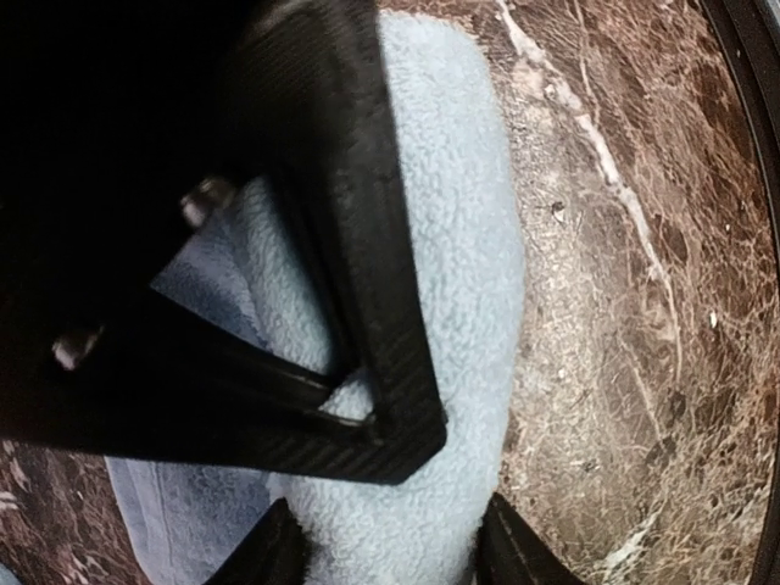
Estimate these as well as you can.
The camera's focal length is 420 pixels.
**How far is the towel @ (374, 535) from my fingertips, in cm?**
2.0 centimetres

